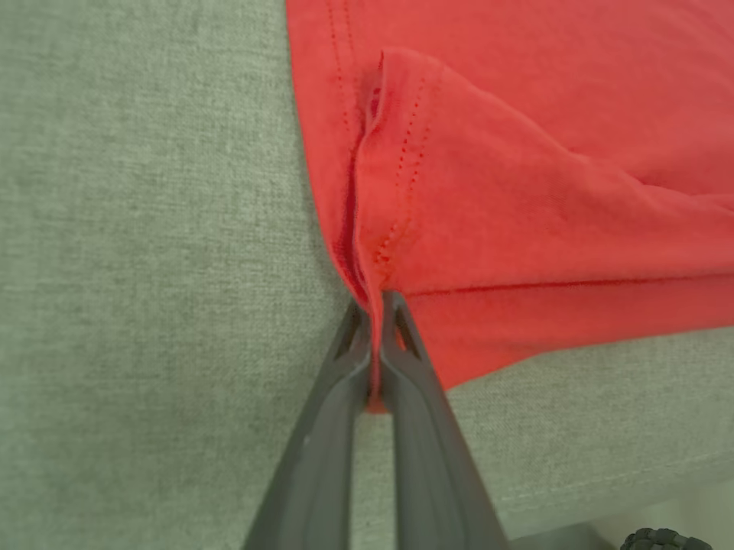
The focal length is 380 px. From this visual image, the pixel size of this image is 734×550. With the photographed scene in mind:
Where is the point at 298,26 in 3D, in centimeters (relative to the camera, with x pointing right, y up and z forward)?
(-1.9, 6.8, 9.9)

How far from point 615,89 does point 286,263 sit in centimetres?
13.7

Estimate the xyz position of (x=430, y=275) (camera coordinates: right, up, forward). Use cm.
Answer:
(1.7, 0.0, 10.0)

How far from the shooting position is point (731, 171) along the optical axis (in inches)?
5.63

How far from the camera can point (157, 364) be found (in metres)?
0.08

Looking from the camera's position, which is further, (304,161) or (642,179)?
(642,179)

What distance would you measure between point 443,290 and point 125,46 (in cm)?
10.0

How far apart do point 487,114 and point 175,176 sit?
0.08 m

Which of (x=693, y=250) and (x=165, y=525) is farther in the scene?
(x=693, y=250)

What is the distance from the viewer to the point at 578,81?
0.13 metres

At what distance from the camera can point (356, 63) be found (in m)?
0.10

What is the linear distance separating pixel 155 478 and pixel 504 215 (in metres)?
0.11

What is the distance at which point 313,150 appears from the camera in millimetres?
94

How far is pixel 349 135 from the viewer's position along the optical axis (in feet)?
0.33

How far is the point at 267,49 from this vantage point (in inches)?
3.75

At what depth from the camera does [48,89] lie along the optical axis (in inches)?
3.16

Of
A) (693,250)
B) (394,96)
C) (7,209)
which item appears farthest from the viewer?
(693,250)

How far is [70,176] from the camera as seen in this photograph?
0.08 meters

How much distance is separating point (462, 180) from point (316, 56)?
0.05 metres

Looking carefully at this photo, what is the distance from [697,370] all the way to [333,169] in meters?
0.15

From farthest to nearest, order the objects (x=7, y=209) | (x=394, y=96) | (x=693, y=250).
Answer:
(x=693, y=250), (x=394, y=96), (x=7, y=209)

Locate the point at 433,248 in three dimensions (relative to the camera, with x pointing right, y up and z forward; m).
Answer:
(0.018, 0.007, 0.102)

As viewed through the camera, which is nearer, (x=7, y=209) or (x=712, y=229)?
(x=7, y=209)
